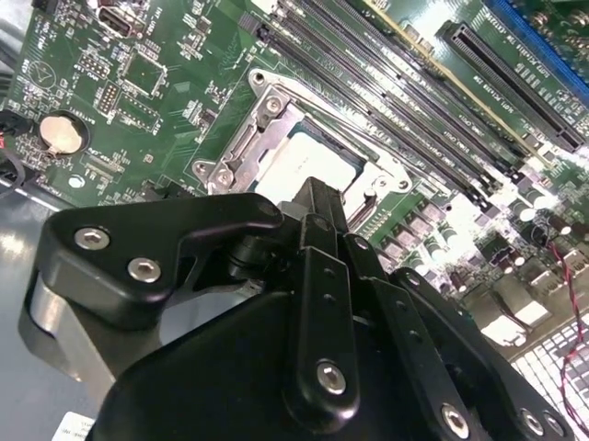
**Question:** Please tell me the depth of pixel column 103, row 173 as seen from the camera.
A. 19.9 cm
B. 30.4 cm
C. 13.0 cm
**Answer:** A.

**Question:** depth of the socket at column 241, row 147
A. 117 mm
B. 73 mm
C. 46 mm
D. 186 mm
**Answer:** D.

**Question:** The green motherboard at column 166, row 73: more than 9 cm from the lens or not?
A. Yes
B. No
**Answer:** A.

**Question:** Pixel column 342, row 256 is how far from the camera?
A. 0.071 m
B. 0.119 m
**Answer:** B.

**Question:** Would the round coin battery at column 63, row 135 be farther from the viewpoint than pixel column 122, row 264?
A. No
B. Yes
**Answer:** B.

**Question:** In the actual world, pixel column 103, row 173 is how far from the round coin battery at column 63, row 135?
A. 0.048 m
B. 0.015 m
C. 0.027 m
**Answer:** C.

